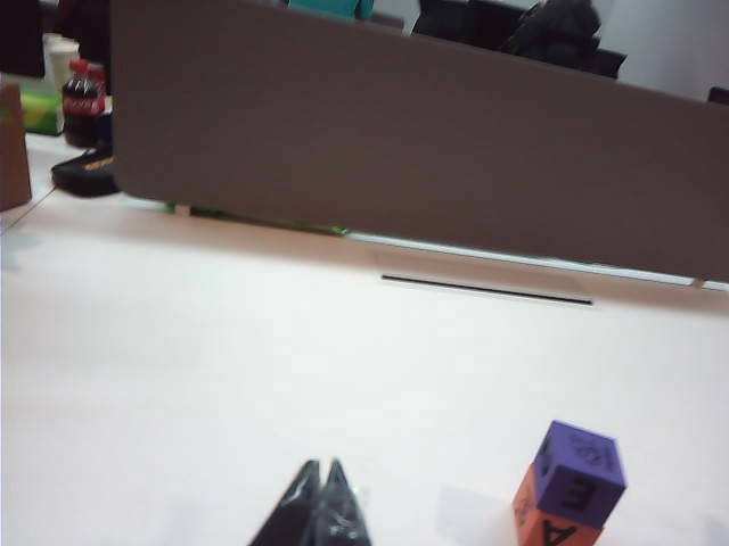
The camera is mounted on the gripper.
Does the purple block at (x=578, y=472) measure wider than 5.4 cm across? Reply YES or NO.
YES.
